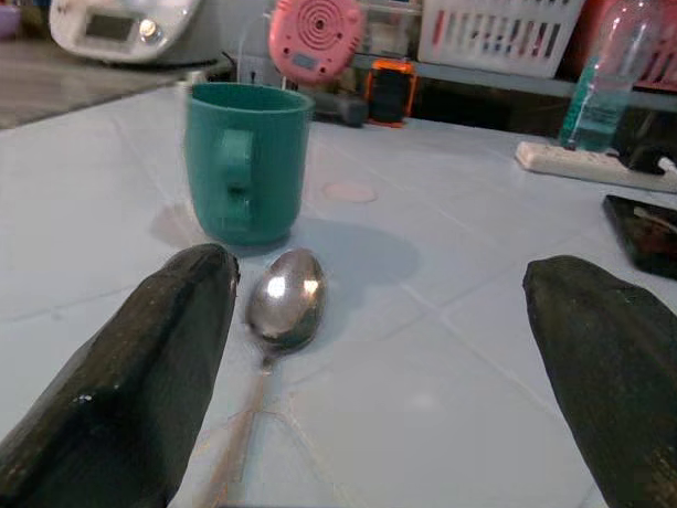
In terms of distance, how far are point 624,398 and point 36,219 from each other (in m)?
0.346

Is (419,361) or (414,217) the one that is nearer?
(419,361)

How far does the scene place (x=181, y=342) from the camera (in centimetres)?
7.0

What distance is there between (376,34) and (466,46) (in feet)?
0.468

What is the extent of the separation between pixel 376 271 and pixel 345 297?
40mm

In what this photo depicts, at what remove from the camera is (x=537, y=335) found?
0.323 ft

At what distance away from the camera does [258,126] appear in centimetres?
23.3

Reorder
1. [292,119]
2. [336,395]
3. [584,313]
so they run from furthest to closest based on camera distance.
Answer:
1. [292,119]
2. [336,395]
3. [584,313]

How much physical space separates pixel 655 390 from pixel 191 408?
72mm

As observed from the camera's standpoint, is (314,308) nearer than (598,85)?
Yes

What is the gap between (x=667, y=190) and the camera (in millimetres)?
533

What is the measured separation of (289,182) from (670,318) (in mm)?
212

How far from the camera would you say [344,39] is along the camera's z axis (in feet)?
2.153

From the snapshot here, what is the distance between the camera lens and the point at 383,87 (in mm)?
635

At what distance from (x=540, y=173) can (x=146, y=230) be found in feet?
1.496

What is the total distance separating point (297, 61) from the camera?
2.150 feet

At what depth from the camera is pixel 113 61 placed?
0.801 metres

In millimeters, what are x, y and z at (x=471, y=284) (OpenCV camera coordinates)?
(87, 20, 295)

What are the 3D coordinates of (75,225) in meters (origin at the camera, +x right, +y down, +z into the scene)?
(-0.180, -0.019, 0.300)

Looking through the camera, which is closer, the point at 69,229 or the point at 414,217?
the point at 69,229

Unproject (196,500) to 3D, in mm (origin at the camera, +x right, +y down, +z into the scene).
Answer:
(-49, 85, 153)

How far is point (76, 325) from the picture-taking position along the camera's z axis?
8.57 inches

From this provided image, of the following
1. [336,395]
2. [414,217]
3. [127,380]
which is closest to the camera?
[127,380]
